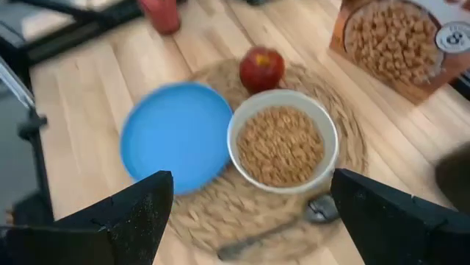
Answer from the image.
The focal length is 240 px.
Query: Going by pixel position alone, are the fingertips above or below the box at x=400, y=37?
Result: The fingertips appear below the box at x=400, y=37 in the camera image.
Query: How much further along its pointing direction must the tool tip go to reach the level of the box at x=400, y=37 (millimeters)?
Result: The fingertips would draw even with the box after a forward move of 289 mm.
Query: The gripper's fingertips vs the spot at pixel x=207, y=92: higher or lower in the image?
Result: The gripper's fingertips are lower in the image.
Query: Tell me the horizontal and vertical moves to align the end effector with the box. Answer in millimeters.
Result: In the plane perpendicular to the gripper's axis, the tool must move to align with the box by 240 mm to the right and 65 mm up.
